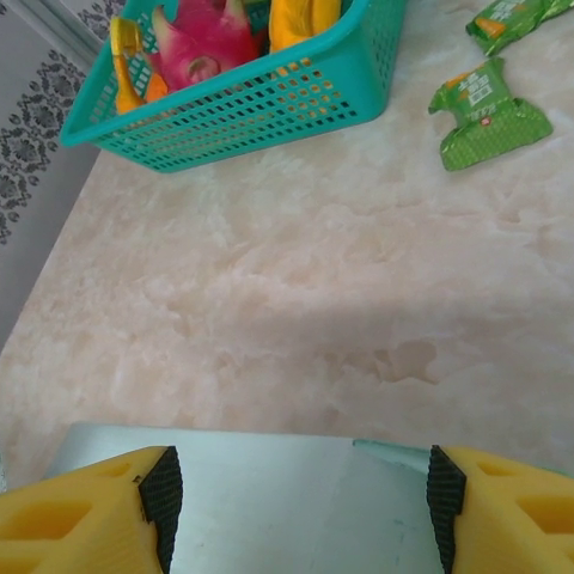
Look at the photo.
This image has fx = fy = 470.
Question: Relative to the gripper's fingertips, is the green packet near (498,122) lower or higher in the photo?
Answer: higher

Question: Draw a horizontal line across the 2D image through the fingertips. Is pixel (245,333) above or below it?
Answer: above

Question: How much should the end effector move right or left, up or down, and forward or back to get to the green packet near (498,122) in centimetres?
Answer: right: 13.1 cm; up: 3.9 cm; forward: 26.1 cm

